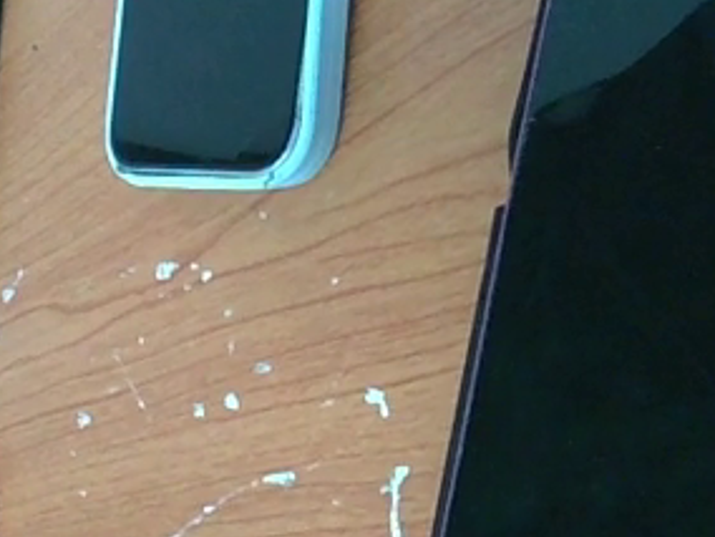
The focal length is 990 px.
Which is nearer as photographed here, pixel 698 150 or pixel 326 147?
pixel 698 150

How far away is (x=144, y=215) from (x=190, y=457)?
0.07m

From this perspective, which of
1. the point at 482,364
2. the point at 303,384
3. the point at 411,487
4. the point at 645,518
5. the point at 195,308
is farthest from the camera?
the point at 195,308

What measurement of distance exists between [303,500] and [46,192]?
0.14m

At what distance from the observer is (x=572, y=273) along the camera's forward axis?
0.581 ft

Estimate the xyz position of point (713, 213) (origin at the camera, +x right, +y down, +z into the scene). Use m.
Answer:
(0.054, -0.008, 0.165)

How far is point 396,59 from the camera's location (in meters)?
0.22

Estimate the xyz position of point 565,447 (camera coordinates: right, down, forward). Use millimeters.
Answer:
(35, 31, 175)

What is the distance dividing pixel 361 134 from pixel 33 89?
0.458ft

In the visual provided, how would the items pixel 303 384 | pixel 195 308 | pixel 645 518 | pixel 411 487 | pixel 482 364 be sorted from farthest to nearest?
pixel 195 308
pixel 303 384
pixel 411 487
pixel 482 364
pixel 645 518

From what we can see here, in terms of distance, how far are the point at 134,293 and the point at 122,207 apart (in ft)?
0.08

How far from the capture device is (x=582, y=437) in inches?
6.81

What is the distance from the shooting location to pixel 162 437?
259 mm

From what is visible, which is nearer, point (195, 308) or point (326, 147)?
point (326, 147)

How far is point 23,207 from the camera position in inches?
12.30

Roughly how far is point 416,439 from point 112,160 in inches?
4.55

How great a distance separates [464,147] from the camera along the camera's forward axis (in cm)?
20.8

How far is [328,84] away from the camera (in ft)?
0.73

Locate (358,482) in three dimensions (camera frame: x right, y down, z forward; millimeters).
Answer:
(0, 47, 217)

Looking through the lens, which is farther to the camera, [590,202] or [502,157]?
[502,157]

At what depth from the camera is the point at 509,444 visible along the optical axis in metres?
0.18

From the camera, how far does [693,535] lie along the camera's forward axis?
0.525 ft
